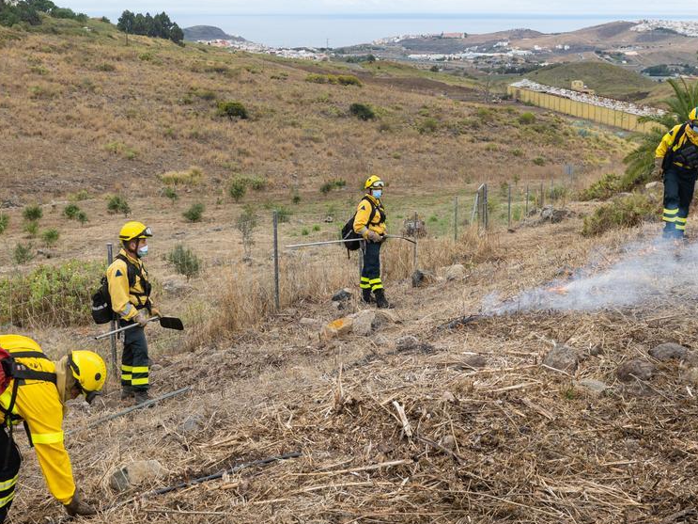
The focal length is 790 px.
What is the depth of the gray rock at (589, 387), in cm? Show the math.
Edge pixels: (575, 383), (607, 389)
True span ≈ 21.6 cm
Apparent span = √((607 - 575)² + (389 - 383)²) = 33 px
Depth = focal length × true span / apparent span = 790 × 21.6 / 33 = 517.1 cm
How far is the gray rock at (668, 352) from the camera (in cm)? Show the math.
Edge pixels: (648, 352), (688, 350)
True span ≈ 27.8 cm
Apparent span = √((688 - 648)² + (352 - 350)²) = 40 px
Depth = focal length × true span / apparent span = 790 × 27.8 / 40 = 549.0 cm
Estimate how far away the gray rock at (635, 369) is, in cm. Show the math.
Edge pixels: (615, 371), (655, 368)
True span ≈ 26.7 cm
Apparent span = √((655 - 615)² + (371 - 368)²) = 40 px
Depth = focal length × true span / apparent span = 790 × 26.7 / 40 = 527.3 cm
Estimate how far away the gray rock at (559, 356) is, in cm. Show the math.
Edge pixels: (548, 351), (577, 364)
True span ≈ 22.8 cm
Apparent span = √((577 - 548)² + (364 - 351)²) = 32 px
Depth = focal length × true span / apparent span = 790 × 22.8 / 32 = 562.9 cm
